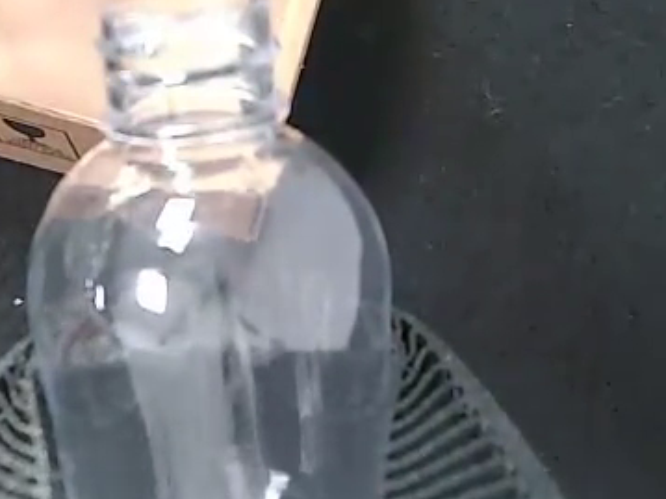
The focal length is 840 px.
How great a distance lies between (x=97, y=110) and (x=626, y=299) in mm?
155

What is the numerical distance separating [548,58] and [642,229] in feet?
0.19

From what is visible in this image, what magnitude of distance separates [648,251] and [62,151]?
16.1 cm

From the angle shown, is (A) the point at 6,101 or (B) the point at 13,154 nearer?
(A) the point at 6,101

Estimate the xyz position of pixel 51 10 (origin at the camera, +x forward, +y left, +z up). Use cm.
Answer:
(24.0, 8.2, 7.0)

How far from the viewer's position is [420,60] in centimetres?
25.1

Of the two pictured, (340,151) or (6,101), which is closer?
(6,101)

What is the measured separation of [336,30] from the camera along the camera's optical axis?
25.1 cm

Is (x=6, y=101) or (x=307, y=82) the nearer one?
(x=6, y=101)

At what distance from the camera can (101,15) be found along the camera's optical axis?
240 mm

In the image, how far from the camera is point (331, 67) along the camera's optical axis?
0.812 feet

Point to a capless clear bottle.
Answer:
(210, 345)

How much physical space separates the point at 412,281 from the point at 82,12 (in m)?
0.12

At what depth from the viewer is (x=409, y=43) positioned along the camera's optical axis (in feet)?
0.83

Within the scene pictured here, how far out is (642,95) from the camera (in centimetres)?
25.5

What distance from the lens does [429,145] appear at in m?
0.24

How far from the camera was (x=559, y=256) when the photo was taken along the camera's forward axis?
0.24 meters

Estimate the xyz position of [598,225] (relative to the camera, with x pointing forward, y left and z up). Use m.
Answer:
(0.242, -0.074, 0.007)
